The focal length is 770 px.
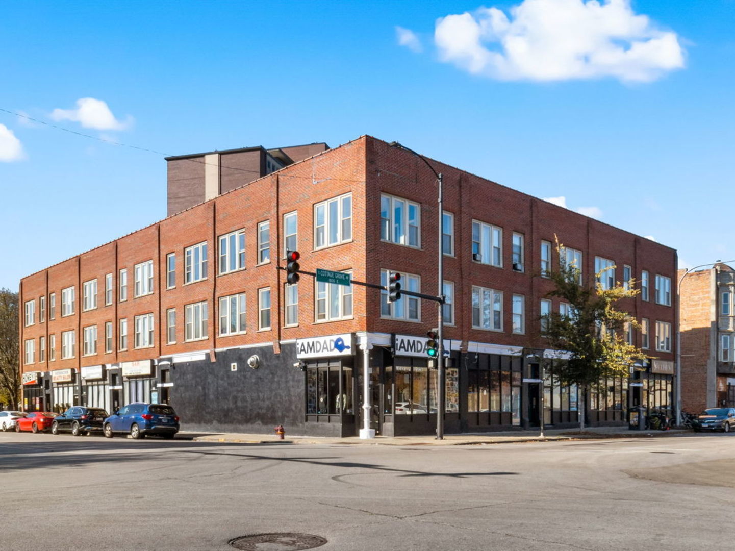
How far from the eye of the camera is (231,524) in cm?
1003

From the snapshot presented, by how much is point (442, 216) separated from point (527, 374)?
13.1 meters

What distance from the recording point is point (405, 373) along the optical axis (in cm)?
3338

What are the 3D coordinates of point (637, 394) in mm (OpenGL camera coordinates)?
(18115, -7947, -51750)

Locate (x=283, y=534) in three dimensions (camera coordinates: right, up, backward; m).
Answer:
(-1.02, -3.16, -9.40)

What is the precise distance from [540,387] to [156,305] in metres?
23.9

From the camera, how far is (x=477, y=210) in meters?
38.2

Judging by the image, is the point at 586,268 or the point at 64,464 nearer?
the point at 64,464

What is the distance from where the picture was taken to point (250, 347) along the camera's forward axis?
39.0m

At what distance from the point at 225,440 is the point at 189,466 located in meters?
15.9

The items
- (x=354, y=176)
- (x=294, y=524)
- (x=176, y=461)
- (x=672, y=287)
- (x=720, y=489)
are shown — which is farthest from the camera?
(x=672, y=287)

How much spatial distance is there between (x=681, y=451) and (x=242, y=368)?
868 inches

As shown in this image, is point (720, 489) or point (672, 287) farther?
point (672, 287)

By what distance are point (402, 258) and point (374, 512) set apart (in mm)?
23089

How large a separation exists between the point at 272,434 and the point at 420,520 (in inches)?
1074

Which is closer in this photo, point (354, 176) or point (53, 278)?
point (354, 176)

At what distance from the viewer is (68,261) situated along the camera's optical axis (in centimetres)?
6069

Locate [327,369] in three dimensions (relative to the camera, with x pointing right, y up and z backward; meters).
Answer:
(-1.74, -4.12, -33.81)

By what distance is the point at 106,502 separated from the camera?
1210cm

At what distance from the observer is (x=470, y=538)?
9.14 meters

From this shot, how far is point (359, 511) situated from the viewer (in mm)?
11047

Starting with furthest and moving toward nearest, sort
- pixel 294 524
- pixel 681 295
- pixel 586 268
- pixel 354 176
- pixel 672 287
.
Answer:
pixel 681 295, pixel 672 287, pixel 586 268, pixel 354 176, pixel 294 524

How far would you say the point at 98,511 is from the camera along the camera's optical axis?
1117cm
